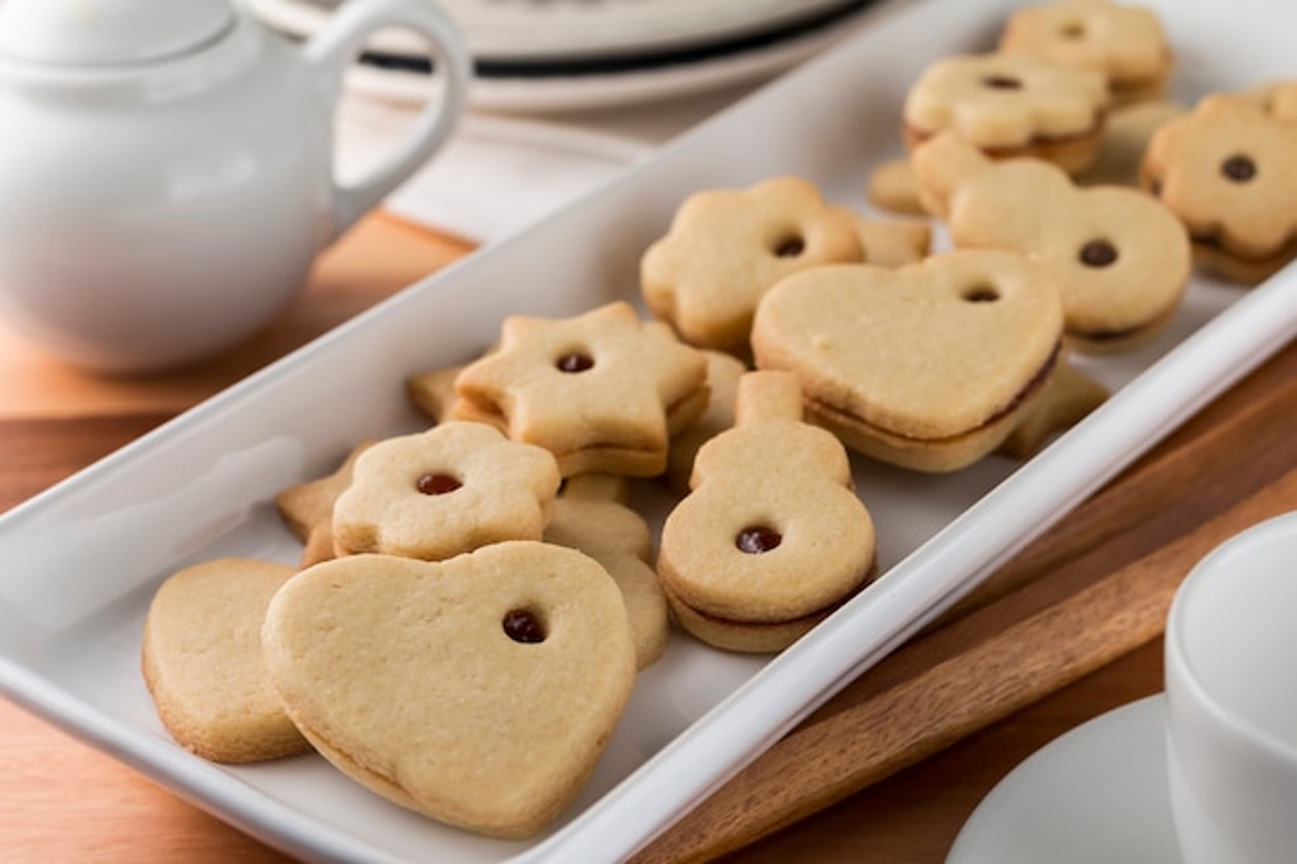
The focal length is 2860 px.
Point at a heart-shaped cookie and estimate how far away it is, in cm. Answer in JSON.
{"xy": [458, 678], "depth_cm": 45.3}
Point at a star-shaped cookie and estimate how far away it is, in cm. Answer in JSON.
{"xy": [589, 388], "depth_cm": 52.8}
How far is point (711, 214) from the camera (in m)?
0.585
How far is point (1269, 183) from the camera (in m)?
0.602
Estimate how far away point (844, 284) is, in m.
0.547
